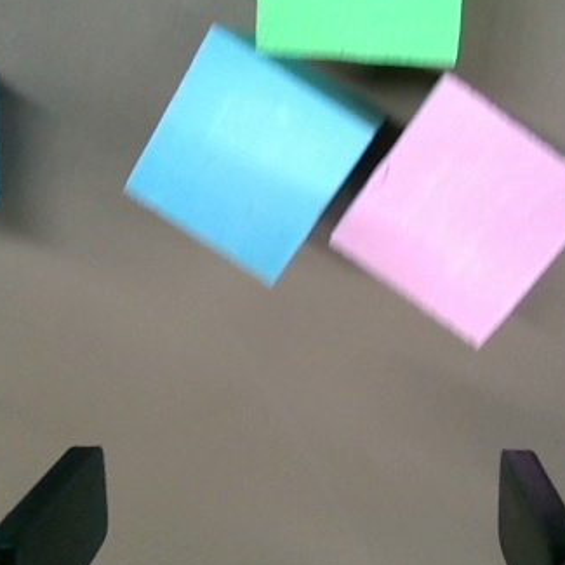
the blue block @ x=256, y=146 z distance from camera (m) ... 0.212
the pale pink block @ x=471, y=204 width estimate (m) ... 0.061
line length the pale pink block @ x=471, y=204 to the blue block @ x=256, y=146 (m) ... 0.070
